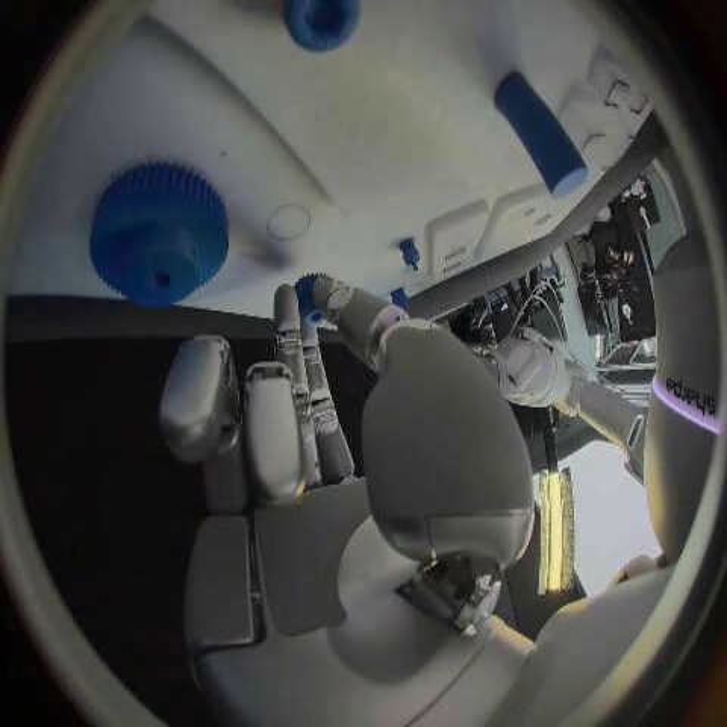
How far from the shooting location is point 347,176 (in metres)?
0.08

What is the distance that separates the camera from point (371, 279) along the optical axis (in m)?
0.20

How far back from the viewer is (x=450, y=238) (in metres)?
0.15

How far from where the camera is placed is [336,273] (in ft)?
0.54

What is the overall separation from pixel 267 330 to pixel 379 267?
5.88 inches

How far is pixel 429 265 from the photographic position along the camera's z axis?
214mm

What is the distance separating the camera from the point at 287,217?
0.09m

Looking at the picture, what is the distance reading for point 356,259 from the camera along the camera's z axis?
0.16 meters

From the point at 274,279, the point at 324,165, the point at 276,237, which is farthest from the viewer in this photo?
the point at 274,279

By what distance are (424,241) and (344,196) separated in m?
0.10

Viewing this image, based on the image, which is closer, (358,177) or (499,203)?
(358,177)

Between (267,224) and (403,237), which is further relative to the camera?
(403,237)

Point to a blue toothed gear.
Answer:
[158, 230]

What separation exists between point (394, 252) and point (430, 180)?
7.4cm

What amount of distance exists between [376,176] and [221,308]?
0.13m

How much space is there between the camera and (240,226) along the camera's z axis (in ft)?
0.26

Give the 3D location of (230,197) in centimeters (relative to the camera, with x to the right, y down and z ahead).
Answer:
(-5.2, -5.5, 6.4)

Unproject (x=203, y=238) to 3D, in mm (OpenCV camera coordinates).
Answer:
(-57, -37, 57)
